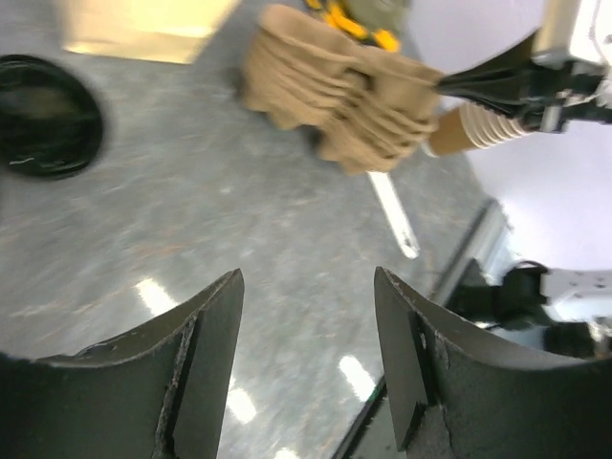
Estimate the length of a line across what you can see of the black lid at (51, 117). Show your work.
Real size ~ 8.5 cm
Endpoints: (51, 63), (51, 177)
Size in pixels = 177 - 63 = 114 px
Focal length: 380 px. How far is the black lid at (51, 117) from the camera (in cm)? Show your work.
Distance = focal length * real size / size in pixels = 380 * 8.5 / 114 = 28.3 cm
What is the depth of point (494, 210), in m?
0.82
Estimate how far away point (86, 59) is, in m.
0.33
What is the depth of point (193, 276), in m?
0.35
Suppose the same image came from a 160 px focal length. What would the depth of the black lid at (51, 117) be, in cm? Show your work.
Distance = focal length * real size / size in pixels = 160 * 8.5 / 114 = 11.9 cm
